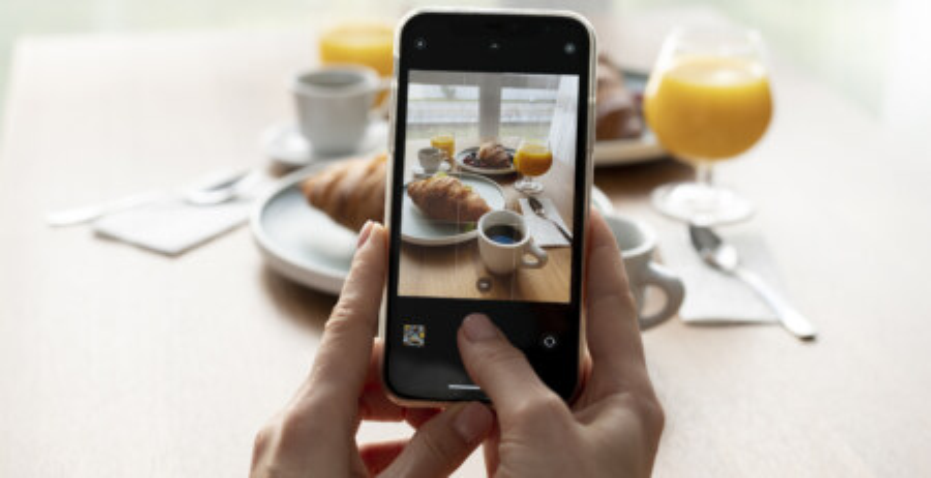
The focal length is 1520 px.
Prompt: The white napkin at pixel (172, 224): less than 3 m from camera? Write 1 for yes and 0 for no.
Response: 1

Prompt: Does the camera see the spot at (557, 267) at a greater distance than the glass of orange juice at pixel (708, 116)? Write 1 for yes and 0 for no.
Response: 0

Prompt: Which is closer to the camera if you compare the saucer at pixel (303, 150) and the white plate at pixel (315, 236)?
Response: white plate

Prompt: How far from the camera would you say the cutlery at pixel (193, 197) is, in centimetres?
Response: 124.4

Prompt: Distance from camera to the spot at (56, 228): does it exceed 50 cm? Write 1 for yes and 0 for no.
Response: 1

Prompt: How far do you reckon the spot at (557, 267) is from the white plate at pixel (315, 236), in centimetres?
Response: 29.6

